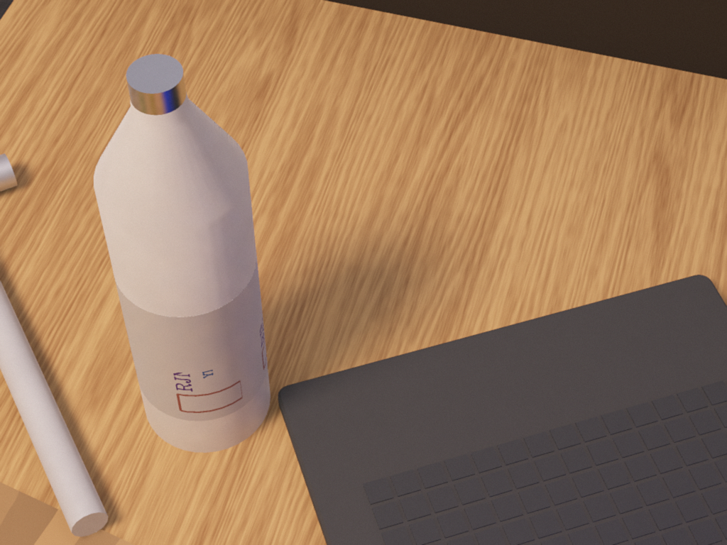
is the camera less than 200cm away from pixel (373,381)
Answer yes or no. yes
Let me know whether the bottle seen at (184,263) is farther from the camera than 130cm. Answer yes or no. no
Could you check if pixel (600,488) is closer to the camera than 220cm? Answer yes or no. yes
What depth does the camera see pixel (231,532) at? roughly 92cm
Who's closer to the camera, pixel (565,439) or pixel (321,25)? pixel (565,439)
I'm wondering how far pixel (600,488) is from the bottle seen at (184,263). roughly 32cm
